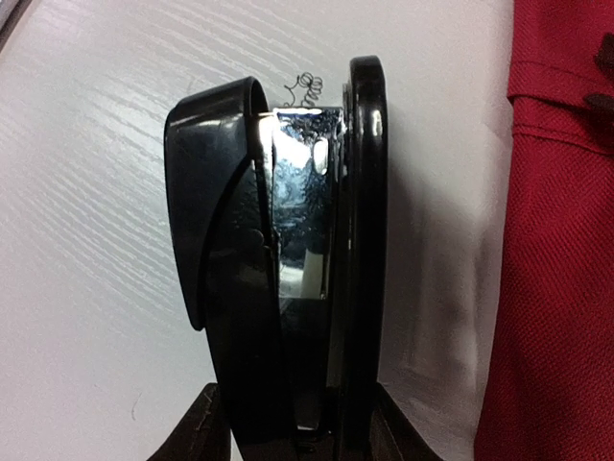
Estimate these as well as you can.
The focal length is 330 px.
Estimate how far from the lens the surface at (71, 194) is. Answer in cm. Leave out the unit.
10.3
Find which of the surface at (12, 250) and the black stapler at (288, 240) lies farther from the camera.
surface at (12, 250)
